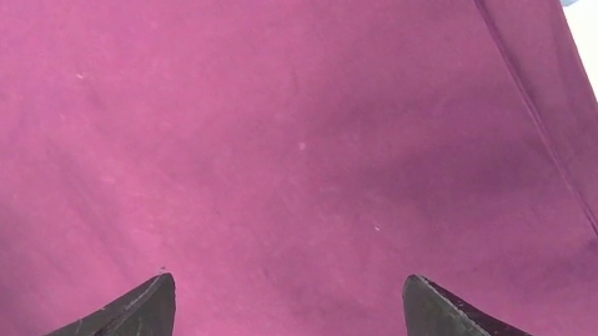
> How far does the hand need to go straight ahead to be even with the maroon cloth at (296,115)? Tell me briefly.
Estimated 73 millimetres.
